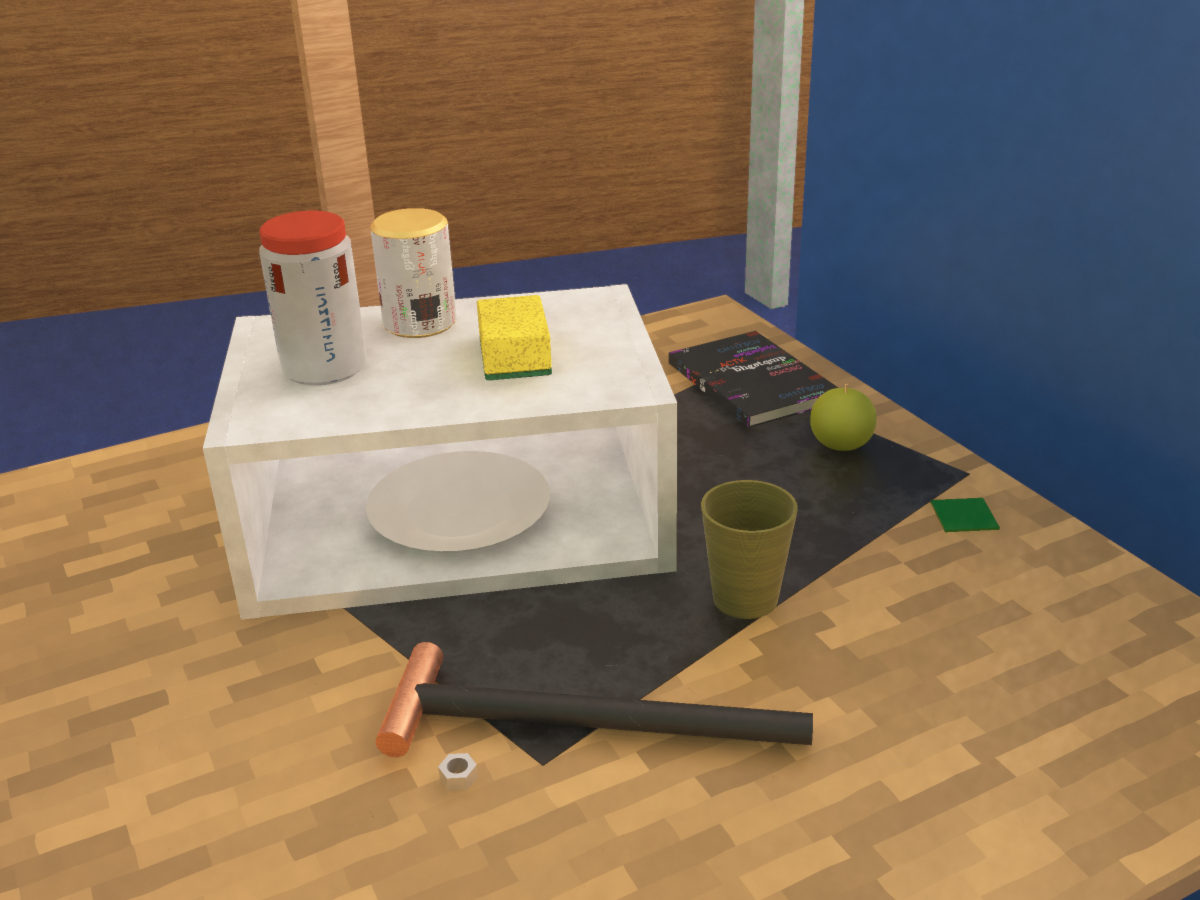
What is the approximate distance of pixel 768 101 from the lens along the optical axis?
11.906 feet

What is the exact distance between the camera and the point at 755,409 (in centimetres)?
142.1

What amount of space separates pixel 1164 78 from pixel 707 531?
620mm

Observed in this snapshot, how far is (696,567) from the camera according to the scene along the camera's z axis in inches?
46.72

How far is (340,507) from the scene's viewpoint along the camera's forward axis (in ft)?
4.14

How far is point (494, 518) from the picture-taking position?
4.034 feet

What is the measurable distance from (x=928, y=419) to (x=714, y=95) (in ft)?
9.29

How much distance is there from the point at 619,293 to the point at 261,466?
1.332ft

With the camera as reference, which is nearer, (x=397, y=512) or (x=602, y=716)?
(x=602, y=716)

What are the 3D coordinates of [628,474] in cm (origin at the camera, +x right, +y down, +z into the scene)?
(3.0, 2.6, 130.2)

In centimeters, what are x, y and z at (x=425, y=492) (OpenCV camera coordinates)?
(-18.0, 4.4, 127.5)

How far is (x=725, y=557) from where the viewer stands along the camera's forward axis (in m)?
1.08

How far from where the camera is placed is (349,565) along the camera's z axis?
117.5 centimetres

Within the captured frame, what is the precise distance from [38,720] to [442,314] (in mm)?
511

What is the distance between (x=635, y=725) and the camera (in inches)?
38.72

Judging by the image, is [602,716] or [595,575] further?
[595,575]

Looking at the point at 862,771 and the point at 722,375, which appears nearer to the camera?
the point at 862,771
